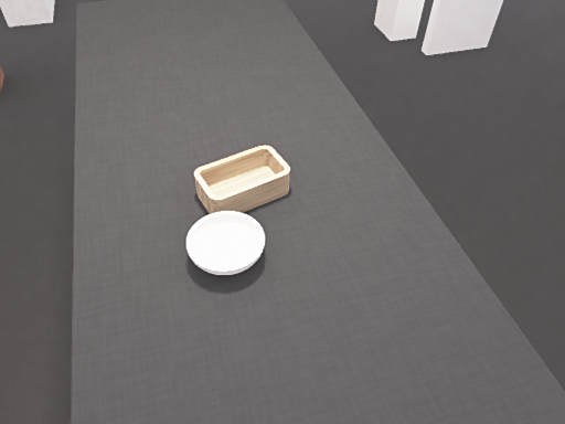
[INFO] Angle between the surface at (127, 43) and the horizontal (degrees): 0
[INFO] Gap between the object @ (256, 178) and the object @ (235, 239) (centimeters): 1.3
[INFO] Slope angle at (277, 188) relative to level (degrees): 90
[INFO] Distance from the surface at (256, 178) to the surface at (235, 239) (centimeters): 12.5
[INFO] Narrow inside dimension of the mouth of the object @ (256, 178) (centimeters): 6.1
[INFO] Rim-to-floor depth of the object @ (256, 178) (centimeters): 3.4
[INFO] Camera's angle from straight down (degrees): 44
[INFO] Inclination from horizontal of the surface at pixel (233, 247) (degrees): 0
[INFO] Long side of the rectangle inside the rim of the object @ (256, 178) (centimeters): 11.4
